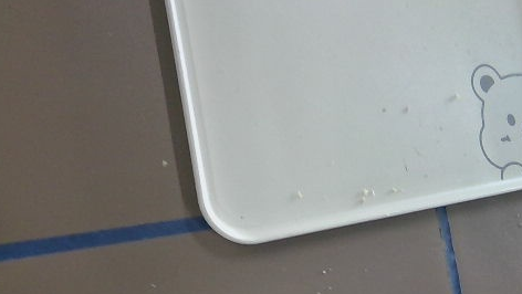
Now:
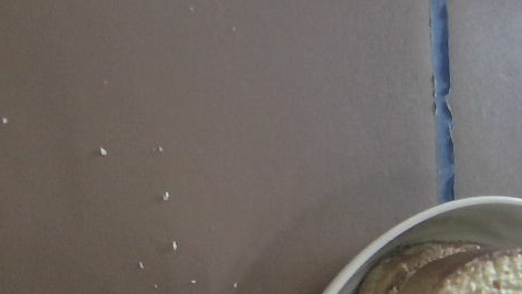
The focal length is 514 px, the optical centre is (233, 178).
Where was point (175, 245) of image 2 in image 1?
out of view
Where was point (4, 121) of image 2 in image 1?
out of view
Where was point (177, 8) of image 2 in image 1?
out of view
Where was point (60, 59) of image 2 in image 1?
out of view
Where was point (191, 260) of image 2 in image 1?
out of view
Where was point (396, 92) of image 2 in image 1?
out of view
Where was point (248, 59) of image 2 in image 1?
out of view
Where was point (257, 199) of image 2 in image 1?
out of view
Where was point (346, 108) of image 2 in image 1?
out of view
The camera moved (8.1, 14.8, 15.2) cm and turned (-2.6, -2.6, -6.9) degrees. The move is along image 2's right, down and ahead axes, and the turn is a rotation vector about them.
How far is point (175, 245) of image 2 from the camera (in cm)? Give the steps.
Match in image 1: out of view, so can't triangulate
Depth ≈ 19.4 cm
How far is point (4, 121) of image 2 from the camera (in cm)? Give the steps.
Match in image 1: out of view, so can't triangulate
Depth ≈ 17.8 cm
